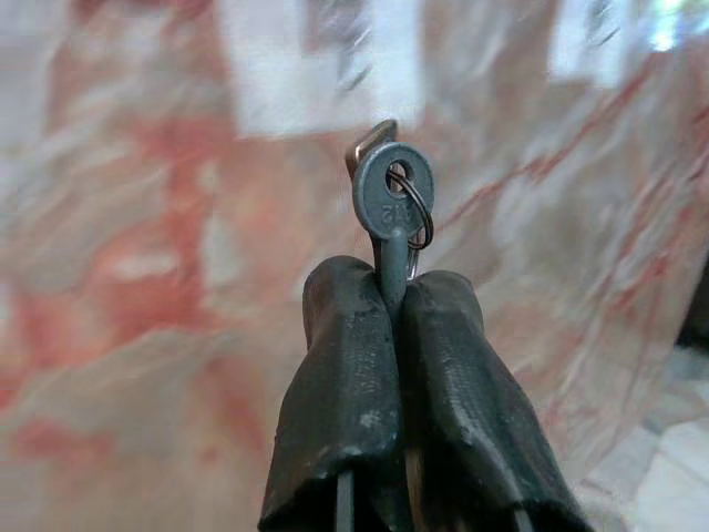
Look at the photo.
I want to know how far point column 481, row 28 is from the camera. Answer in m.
Close to 0.246 m.
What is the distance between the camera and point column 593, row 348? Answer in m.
I'd say 0.534 m.
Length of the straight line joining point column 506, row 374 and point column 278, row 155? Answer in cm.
Just about 16.3 cm.
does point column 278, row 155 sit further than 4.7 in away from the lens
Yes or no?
yes
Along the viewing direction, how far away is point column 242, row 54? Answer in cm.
That's 17.9 cm.
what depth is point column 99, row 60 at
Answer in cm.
Somewhere near 15.3 cm.
